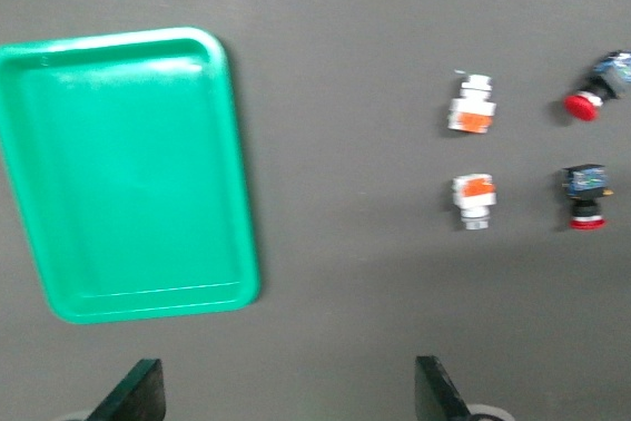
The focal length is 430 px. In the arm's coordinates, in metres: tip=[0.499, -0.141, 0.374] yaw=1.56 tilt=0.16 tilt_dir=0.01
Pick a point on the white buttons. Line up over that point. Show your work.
White buttons: at (471, 105)
Where the gripper would land: (308, 197)
Gap right in the picture ≈ 0.185 m
Gap up in the picture ≈ 0.107 m
Picture right, in the arm's axes = (cos(yaw), sin(yaw)) = (cos(1.56), sin(1.56)) = (0.011, 1.000)
Picture up, in the arm's axes = (-sin(yaw), cos(yaw)) = (-1.000, 0.011)
Move = gap right × picture right + gap up × picture up = 0.185 × (0.011, 1.000) + 0.107 × (-1.000, 0.011) = (-0.105, 0.186) m
Target = tip + move = (0.499, -0.141) + (-0.105, 0.186) = (0.394, 0.045) m
Distance to move = √((-0.105)² + 0.186²) = 0.214 m
Lined up already (within 0.02 m)? 0.214 ≥ 0.02, so no
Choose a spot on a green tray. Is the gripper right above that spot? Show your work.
Green tray: at (126, 173)
Where the gripper would land: (308, 197)
Gap right in the picture ≈ -0.221 m
Gap up in the picture ≈ 0.035 m
Picture right, in the arm's axes = (cos(yaw), sin(yaw)) = (cos(1.56), sin(1.56)) = (0.011, 1.000)
Picture up, in the arm's axes = (-sin(yaw), cos(yaw)) = (-1.000, 0.011)
Move = gap right × picture right + gap up × picture up = -0.221 × (0.011, 1.000) + 0.035 × (-1.000, 0.011) = (-0.037, -0.221) m
Target = tip + move = (0.499, -0.141) + (-0.037, -0.221) = (0.462, -0.362) m
Distance to move = √((-0.037)² + (-0.221)²) = 0.224 m
Lined up (within 0.02 m)? 0.224 ≥ 0.02, so no
